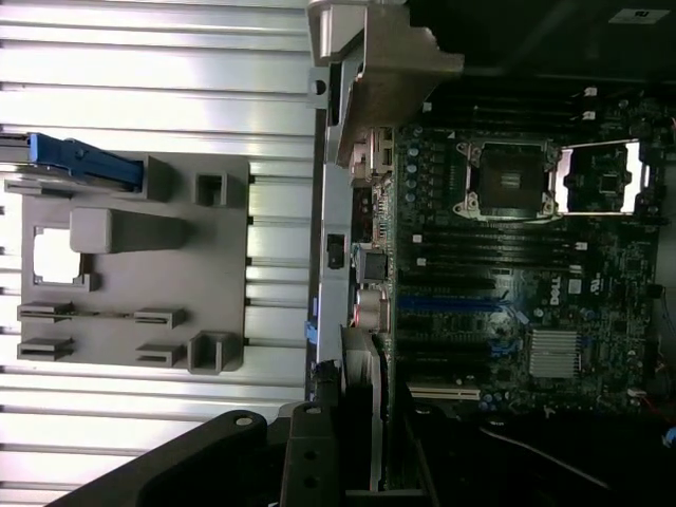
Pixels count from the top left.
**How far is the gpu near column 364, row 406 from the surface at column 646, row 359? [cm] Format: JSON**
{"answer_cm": 39.0}

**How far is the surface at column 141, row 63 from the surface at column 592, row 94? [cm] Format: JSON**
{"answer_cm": 41.2}

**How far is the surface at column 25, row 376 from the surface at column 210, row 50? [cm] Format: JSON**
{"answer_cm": 37.2}

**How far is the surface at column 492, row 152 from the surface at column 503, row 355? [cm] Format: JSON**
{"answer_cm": 18.7}

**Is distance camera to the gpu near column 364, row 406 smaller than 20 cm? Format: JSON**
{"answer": true}

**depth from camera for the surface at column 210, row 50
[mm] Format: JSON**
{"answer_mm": 391}

